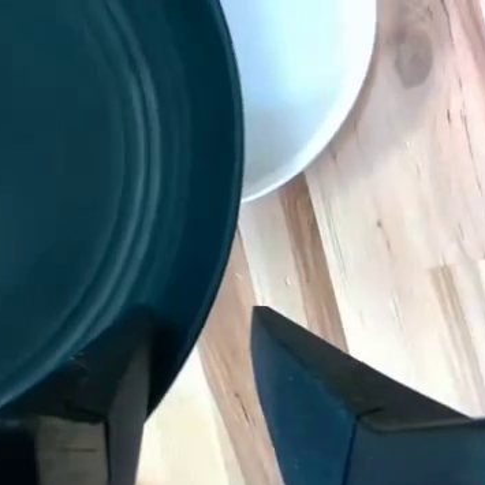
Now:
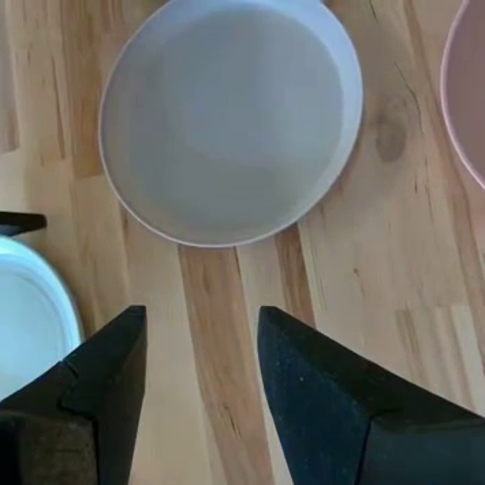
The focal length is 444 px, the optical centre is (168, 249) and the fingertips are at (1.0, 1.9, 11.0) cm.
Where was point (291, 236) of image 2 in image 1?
[297, 189]
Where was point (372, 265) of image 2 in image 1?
[398, 216]
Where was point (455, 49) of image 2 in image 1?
out of view
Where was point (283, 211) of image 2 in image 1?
[286, 160]
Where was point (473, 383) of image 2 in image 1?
out of view
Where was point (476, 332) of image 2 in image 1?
out of view
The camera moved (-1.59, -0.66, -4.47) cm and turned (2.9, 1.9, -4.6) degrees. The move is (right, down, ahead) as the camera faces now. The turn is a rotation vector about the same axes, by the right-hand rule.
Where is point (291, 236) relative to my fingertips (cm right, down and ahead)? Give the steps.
Same point in image 1: (297, 189)
Lens distortion: small
Corrected for the turn = (297, 189) rotated by (-2.9, -1.9, 4.6) degrees = (284, 222)
Parallax in y = 222 - 236 = -14 px
Pixels from centre = 222 - 249 = -27 px
Depth = (focal length * move down - pixels from centre * move ahead) / parallax = (444 * (-0.66) - (-27) * (-4.47)) / (-14) = (-293.04 - 120.69) / (-14) = -413.73 / (-14) = 29.6 cm
Right of the camera = (x - centre x) * depth / focal length = (291 - 168) * 29.6 / 444 = 8.2 cm
Down from the camera = (y - centre y) * depth / focal length = (236 - 249) * 29.6 / 444 = -0.9 cm
Offset = (right, down, depth) - fingertips = (8.2, -0.9, 29.6) - (1.0, 1.9, 11.0) = (7.2, -2.8, 18.6) cm
Is that point where the fingertips would close? no
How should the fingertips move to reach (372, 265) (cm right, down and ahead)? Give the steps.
Same point in image 1: (398, 216)
Lens distortion: small
Corrected for the turn = (398, 216) rotated by (-2.9, -1.9, 4.6) degrees = (380, 256)
Parallax in y = 256 - 265 = -9 px, too small to triangulate
Depth by eye ~ 27.9 cm
Right of the camera = (x - centre x) * depth / focal length = (372 - 168) * 27.9 / 444 = 12.8 cm
Down from the camera = (y - centre y) * depth / focal length = (265 - 249) * 27.9 / 444 = 1.0 cm
Offset = (right, down, depth) - fingertips = (12.8, 1.0, 27.9) - (1.0, 1.9, 11.0) = (11.8, -0.9, 16.9) cm
Is that point where the fingertips would close? no
